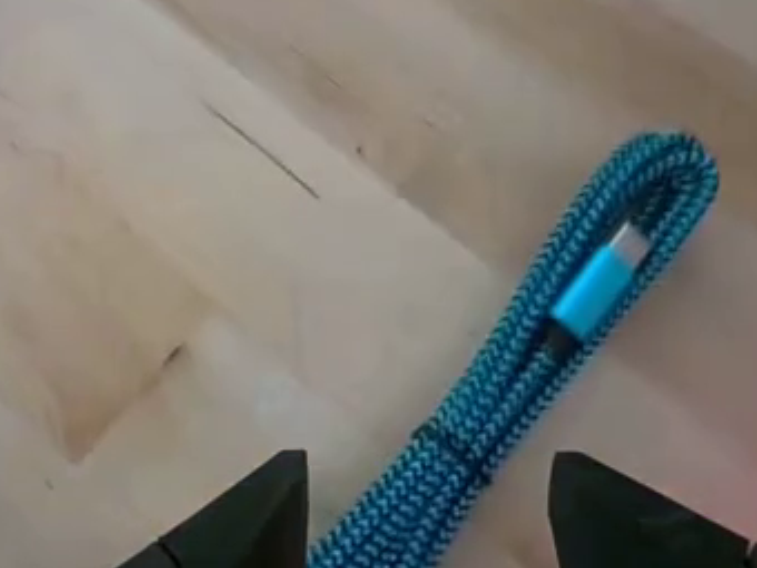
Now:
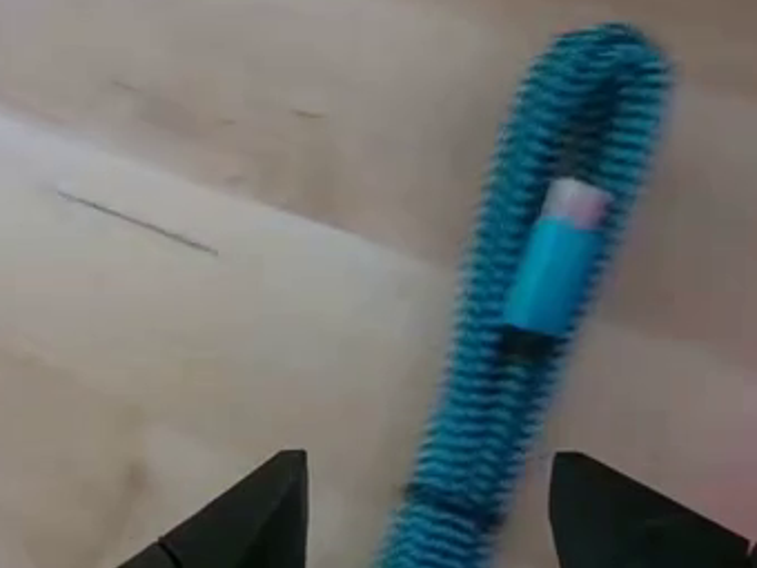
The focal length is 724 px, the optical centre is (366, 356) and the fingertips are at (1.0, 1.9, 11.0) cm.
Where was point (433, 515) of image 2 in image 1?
[437, 453]
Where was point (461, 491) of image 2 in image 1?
[466, 441]
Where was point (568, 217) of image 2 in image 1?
[622, 253]
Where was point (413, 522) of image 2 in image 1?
[417, 455]
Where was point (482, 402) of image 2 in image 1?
[509, 373]
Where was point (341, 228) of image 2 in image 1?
[433, 218]
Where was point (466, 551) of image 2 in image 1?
[452, 493]
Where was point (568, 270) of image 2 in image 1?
[607, 295]
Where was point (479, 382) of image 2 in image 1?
[513, 357]
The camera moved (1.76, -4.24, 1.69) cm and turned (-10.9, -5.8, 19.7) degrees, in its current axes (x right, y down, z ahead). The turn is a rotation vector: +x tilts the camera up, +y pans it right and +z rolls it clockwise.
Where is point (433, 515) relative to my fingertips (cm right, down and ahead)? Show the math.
In image 1: (437, 453)
Lens distortion: small
Corrected for the turn = (437, 453) rotated by (10.9, 5.8, -19.7) degrees = (516, 275)
Parallax in y = 275 - 515 = -240 px
Pixels from centre = 275 - 356 = -81 px
Depth = (focal length × move down - pixels from centre × move ahead) / parallax = (724 × (-4.24) - (-81) × 1.69) / (-240) = (-3069.76 - (-136.89)) / (-240) = -2932.87 / (-240) = 12.2 cm
Right of the camera = (x - centre x) × depth / focal length = (433 - 366) × 12.2 / 724 = 1.1 cm
Down from the camera = (y - centre y) × depth / focal length = (515 - 356) × 12.2 / 724 = 2.7 cm
Offset = (right, down, depth) - fingertips = (1.1, 2.7, 12.2) - (1.0, 1.9, 11.0) = (0.1, 0.8, 1.2) cm
Is that point where the fingertips would close? maybe
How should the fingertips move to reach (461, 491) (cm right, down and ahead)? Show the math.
In image 1: (466, 441)
Lens distortion: small
Corrected for the turn = (466, 441) rotated by (10.9, 5.8, -19.7) degrees = (541, 253)
Parallax in y = 253 - 491 = -238 px
Pixels from centre = 253 - 356 = -103 px
Depth = (focal length × move down - pixels from centre × move ahead) / parallax = (724 × (-4.24) - (-103) × 1.69) / (-238) = (-3069.76 - (-174.07)) / (-238) = -2895.69 / (-238) = 12.2 cm
Right of the camera = (x - centre x) × depth / focal length = (461 - 366) × 12.2 / 724 = 1.6 cm
Down from the camera = (y - centre y) × depth / focal length = (491 - 356) × 12.2 / 724 = 2.3 cm
Offset = (right, down, depth) - fingertips = (1.6, 2.3, 12.2) - (1.0, 1.9, 11.0) = (0.6, 0.4, 1.2) cm
Is that point where the fingertips would close? maybe
